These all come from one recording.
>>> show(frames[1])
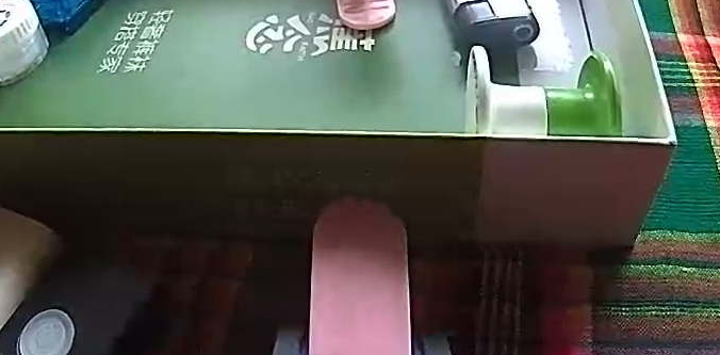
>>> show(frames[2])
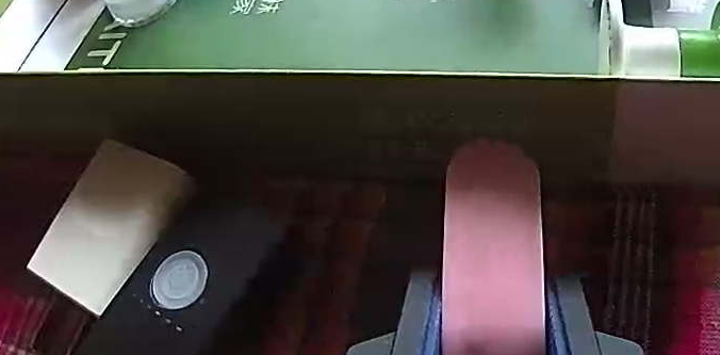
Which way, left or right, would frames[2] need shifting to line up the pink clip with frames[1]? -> left
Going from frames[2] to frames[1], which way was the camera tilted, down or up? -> up
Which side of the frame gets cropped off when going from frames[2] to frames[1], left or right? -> left
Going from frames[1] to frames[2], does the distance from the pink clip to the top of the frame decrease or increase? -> decrease
